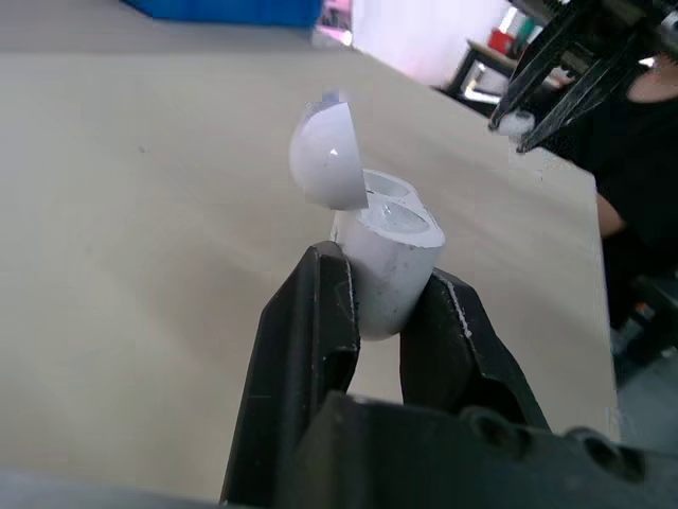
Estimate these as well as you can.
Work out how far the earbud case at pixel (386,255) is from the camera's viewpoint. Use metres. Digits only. 0.076
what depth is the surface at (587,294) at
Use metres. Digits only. 0.290
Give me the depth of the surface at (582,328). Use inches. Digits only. 9.9
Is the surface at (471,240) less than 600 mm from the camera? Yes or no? Yes.
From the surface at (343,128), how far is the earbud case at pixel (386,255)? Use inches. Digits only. 0.9
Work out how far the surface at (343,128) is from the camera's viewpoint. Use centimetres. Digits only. 7.2
